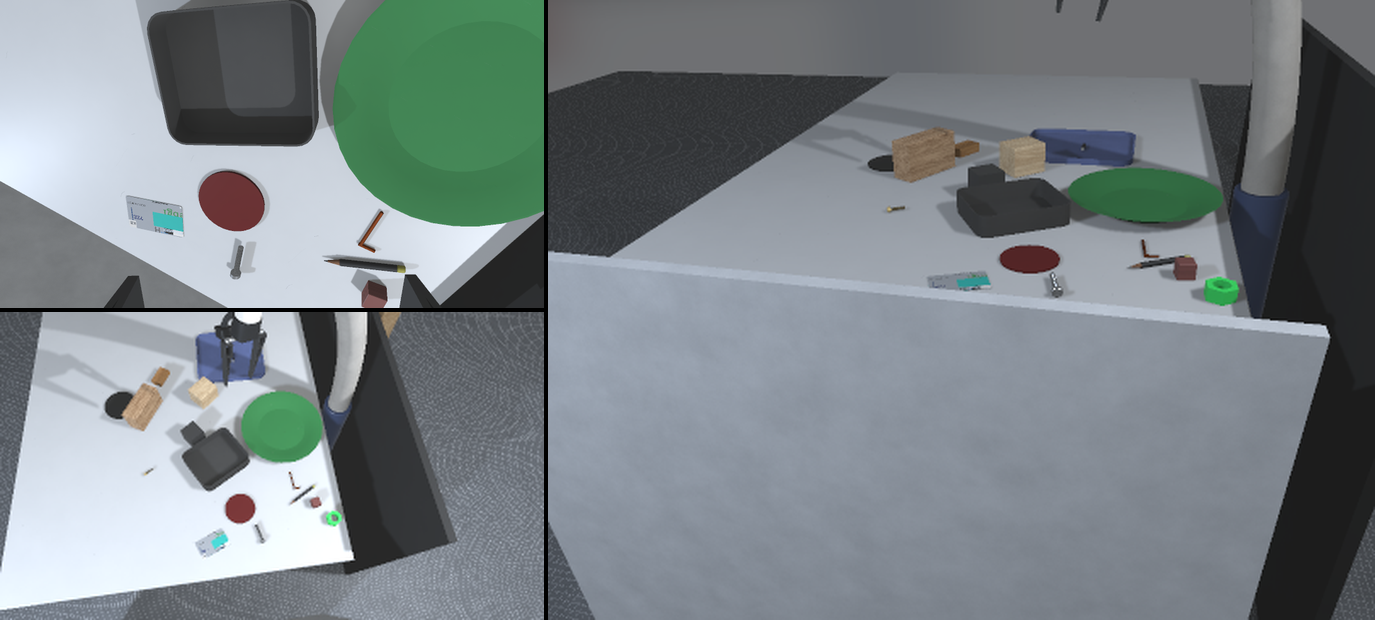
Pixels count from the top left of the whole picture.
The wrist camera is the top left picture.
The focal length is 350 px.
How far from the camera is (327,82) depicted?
37.2 centimetres

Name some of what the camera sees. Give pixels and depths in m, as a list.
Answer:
- block [374, 296]: 0.444 m
- coaster [231, 201]: 0.459 m
- card [155, 216]: 0.505 m
- plate [447, 109]: 0.352 m
- tray [238, 73]: 0.387 m
- hex key [369, 233]: 0.431 m

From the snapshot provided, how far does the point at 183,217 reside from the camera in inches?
19.50

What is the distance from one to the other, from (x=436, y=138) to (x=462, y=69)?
7.3cm

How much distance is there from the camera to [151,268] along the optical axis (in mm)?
739

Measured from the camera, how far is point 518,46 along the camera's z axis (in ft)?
1.04

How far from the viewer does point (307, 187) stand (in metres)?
0.43

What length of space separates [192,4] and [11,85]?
28.7 centimetres

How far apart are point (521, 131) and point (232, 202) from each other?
327 mm

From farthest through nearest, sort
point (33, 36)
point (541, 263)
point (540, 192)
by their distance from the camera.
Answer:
point (541, 263), point (33, 36), point (540, 192)

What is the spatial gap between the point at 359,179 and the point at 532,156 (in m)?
0.17

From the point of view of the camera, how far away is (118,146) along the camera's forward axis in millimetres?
470

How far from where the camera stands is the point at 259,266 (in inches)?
19.71

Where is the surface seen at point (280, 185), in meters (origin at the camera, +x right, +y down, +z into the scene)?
(0.010, 0.038, 0.437)

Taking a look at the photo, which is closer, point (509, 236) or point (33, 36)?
point (509, 236)

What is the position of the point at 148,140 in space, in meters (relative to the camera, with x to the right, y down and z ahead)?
(-0.159, -0.018, 0.455)

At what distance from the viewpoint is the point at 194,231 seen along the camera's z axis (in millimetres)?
501

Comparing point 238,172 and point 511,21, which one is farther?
point 238,172
